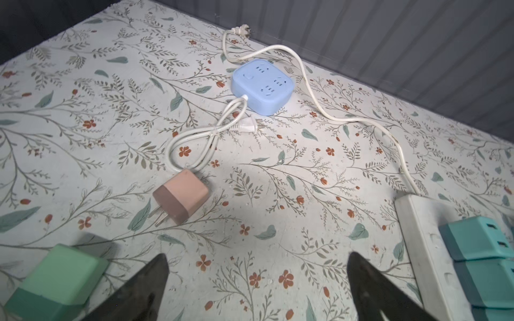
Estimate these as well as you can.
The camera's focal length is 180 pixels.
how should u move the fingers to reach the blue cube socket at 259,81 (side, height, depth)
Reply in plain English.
Head 1 centimeter right, 6 centimeters up and 28 centimeters forward.
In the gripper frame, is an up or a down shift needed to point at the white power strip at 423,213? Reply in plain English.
To aim directly at the white power strip at 423,213, the end effector must shift, in its own frame, down.
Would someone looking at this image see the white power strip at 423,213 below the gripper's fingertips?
No.
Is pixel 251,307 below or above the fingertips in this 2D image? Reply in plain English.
Pixel 251,307 appears below the fingertips in the 2D image.
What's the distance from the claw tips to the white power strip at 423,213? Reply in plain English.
That's about 28 centimeters.
